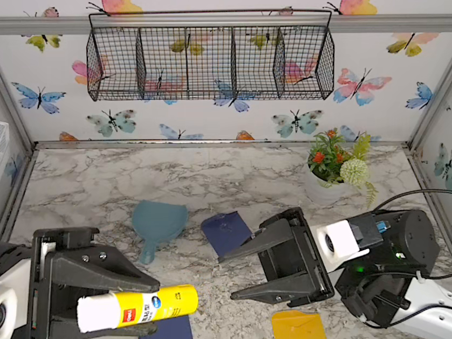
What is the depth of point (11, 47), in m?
1.026
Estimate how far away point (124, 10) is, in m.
0.952
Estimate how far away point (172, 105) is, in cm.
117.8
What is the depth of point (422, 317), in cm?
46.2
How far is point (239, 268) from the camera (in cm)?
98.0
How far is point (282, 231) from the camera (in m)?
0.421
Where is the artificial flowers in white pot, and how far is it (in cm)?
(332, 160), 99.1 cm
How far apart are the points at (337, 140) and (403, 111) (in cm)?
32.1
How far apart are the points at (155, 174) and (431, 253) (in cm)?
83.5
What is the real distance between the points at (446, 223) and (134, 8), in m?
0.994
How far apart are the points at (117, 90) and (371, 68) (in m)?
0.669
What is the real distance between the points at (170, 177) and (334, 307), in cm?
54.8
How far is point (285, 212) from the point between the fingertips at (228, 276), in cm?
10.0
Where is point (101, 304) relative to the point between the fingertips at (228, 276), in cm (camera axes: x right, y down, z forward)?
-11.5, 1.4, -4.5
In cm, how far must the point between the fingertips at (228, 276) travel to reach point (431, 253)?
22.0
